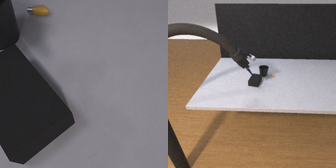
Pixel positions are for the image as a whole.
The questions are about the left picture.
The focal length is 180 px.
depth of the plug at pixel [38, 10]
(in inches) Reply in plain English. From where the picture was taken, the plug at pixel [38, 10] is about 14.0 in away.
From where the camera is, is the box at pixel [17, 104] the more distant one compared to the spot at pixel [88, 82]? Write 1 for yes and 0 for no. 0
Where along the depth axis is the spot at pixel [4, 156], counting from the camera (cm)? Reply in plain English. Relative to the camera, the spot at pixel [4, 156] sits at a depth of 24.3 cm.
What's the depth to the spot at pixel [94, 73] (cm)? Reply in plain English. The z-distance from the camera to the spot at pixel [94, 73] is 30.0 cm.
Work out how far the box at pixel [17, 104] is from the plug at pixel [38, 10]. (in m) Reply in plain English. In the real scene, the box at pixel [17, 104] and the plug at pixel [38, 10] are separated by 0.212 m, point to point.
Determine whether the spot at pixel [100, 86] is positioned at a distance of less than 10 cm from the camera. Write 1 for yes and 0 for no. 0
